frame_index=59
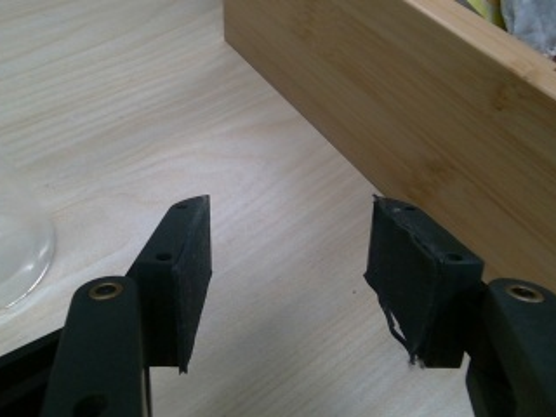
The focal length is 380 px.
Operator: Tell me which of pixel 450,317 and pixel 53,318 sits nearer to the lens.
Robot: Pixel 450,317.
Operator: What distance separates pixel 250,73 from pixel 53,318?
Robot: 14.9 cm.
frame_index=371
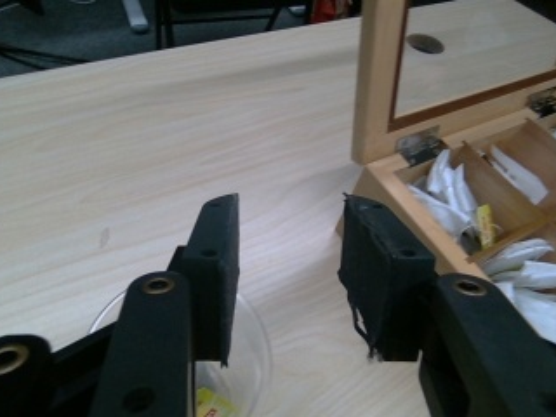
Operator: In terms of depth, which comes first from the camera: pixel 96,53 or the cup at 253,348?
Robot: The cup at 253,348.
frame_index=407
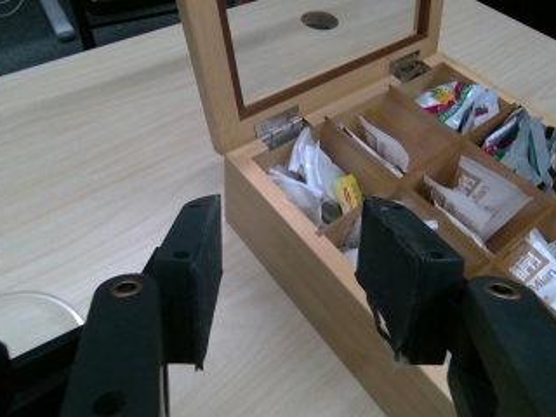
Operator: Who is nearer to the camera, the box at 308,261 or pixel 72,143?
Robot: The box at 308,261.
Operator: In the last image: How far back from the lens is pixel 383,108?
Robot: 31.2 cm.
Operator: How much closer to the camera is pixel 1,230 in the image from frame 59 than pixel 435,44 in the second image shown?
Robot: 9.8 cm.
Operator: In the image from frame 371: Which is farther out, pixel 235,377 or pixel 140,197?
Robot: Pixel 140,197.
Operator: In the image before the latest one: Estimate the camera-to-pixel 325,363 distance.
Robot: 23.7 cm.
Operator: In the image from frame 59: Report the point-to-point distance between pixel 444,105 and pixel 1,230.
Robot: 16.4 cm.
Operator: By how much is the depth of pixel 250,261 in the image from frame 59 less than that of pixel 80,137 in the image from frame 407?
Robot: 19.5 cm.
